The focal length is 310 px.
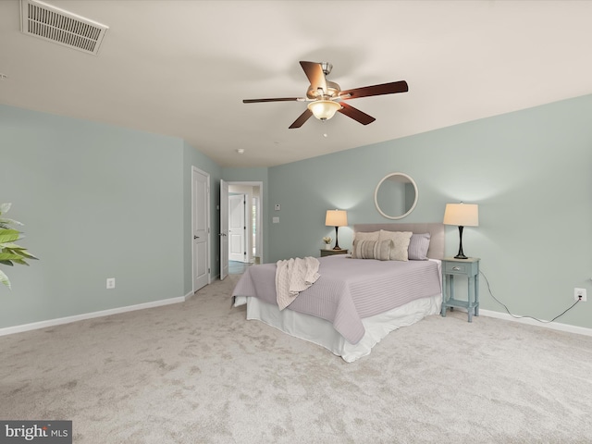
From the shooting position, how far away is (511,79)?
8.52 feet

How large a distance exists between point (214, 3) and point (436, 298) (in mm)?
3611

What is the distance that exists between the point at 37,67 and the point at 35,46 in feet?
1.21

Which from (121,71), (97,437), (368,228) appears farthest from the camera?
(368,228)

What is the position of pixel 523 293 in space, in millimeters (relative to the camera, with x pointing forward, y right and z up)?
(3326, 2462, -777)

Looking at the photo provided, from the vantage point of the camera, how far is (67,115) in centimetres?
341

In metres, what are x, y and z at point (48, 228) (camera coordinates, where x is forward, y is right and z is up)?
(3.34, -2.70, -0.08)

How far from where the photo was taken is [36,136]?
3.27 m

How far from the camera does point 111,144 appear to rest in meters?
3.76

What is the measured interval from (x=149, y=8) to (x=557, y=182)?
3.83m

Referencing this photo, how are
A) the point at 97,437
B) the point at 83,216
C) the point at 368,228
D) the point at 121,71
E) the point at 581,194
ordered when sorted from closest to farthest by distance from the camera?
the point at 97,437, the point at 121,71, the point at 581,194, the point at 83,216, the point at 368,228

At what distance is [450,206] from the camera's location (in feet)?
11.6

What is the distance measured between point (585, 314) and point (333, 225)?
306 cm

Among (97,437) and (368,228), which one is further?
(368,228)

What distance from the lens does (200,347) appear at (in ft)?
8.79

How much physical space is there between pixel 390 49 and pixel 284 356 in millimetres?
2438

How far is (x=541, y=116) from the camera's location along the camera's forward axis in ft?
10.5

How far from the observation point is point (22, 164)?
3.19m

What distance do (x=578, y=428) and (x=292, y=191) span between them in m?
4.88

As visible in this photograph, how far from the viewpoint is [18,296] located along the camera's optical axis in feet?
10.3

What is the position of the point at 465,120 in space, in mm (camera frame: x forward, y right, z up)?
(3652, 2021, 1206)

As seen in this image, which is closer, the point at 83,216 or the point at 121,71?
the point at 121,71

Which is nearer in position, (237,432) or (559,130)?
(237,432)
